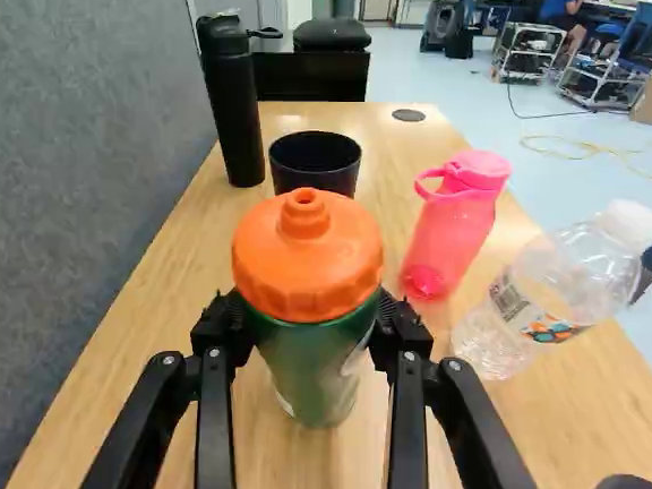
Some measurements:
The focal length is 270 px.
Prompt: Can u tell how long the pink bottle is
Tell me briefly.
Response: close to 0.170 m

Prompt: whats closer to the camera the pink bottle or the black cup at 319,160
Answer in a sentence.
Response: I'd say the pink bottle.

